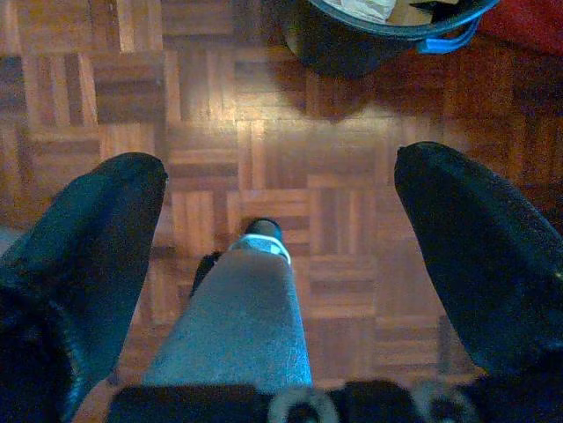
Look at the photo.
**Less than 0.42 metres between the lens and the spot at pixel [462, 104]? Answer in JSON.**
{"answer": false}

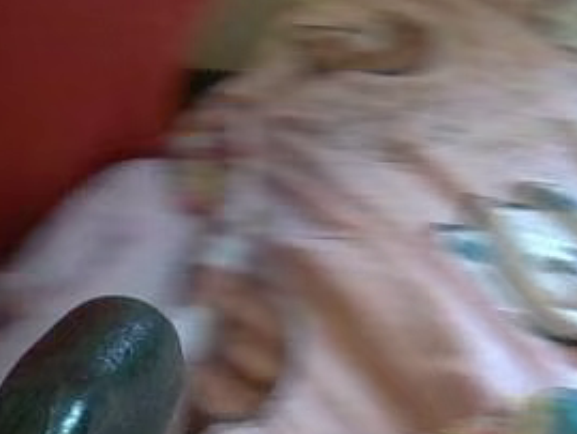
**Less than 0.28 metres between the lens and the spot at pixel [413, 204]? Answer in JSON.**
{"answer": false}

